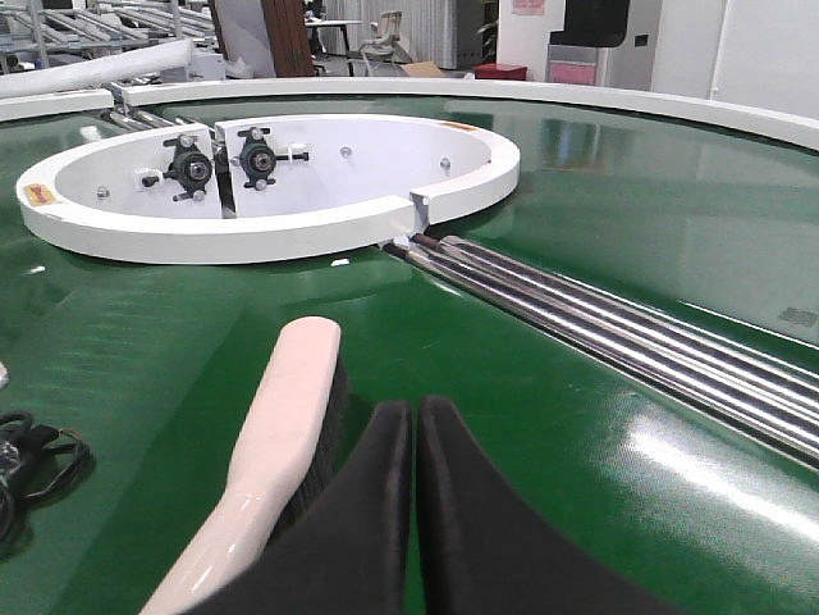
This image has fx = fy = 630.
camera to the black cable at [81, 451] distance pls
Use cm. 35.8 cm.
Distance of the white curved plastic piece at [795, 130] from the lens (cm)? 103.4 cm.
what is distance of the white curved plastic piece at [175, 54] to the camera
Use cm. 180.9 cm.
